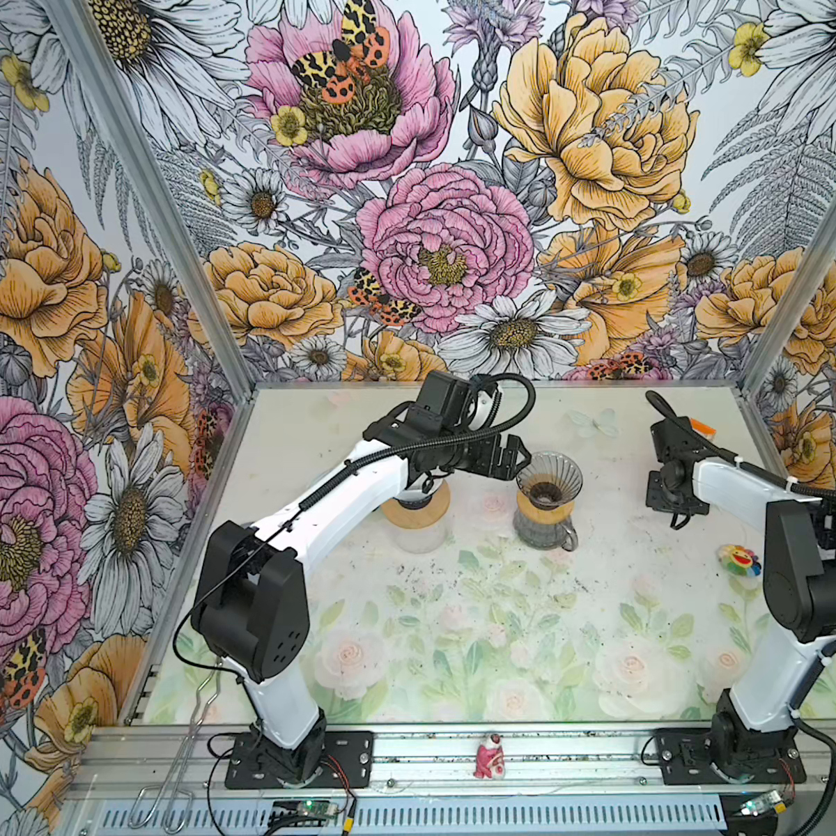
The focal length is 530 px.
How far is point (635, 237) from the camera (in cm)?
100.3
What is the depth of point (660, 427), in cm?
84.5
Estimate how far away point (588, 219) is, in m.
0.977
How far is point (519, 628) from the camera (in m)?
0.878
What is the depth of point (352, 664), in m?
0.840
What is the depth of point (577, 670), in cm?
83.9
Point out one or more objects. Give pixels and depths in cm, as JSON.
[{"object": "pink small figurine", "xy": [490, 758], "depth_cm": 71.7}]
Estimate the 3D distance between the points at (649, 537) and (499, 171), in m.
0.709
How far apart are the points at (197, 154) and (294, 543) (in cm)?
75.3
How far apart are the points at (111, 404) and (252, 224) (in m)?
0.404
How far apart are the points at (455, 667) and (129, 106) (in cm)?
101.1
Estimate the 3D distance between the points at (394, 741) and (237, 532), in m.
0.487
